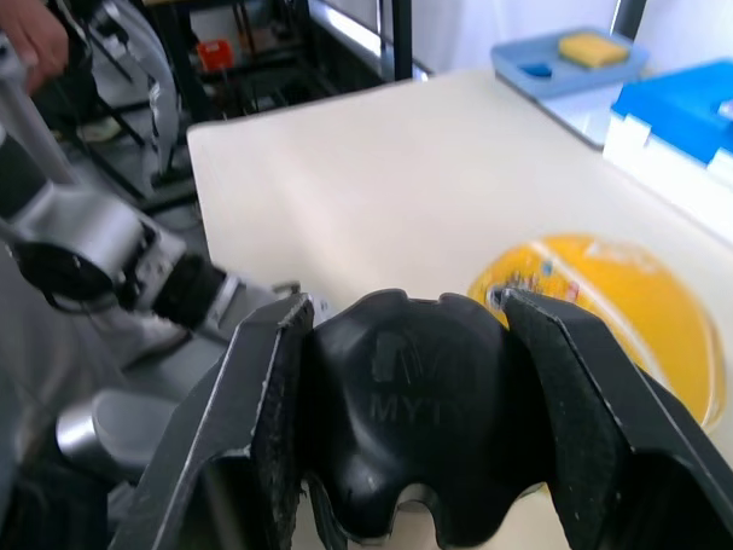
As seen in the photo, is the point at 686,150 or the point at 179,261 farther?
the point at 686,150

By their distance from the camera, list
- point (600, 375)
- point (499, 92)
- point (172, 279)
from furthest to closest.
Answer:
point (499, 92) → point (172, 279) → point (600, 375)

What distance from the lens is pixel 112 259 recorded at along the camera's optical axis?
337 mm

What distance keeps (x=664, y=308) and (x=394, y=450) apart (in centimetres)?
25.1

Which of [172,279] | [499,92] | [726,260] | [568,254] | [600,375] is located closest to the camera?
[600,375]

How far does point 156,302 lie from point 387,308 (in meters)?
0.316

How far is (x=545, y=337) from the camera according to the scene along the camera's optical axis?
0.078m

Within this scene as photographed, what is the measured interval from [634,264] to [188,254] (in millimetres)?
312

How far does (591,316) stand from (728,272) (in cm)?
52.5

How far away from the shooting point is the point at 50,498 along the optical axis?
0.382m

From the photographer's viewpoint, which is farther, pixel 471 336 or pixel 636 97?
pixel 636 97

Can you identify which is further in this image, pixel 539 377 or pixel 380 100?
pixel 380 100

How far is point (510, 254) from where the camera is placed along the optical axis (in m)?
0.338

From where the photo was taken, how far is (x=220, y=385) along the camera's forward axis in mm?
66

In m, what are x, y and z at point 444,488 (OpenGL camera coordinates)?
(0.011, -0.031, -0.069)

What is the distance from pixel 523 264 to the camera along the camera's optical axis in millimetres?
319

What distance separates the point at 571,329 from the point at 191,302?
1.098 ft

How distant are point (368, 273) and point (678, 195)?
369 mm

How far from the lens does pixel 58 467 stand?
16.66 inches

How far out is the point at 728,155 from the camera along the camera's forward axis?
1.567ft

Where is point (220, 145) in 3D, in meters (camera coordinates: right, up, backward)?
(-0.228, 0.203, -0.738)

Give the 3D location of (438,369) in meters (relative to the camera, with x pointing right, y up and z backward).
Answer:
(0.012, -0.015, -0.076)

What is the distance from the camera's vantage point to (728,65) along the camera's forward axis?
588 mm
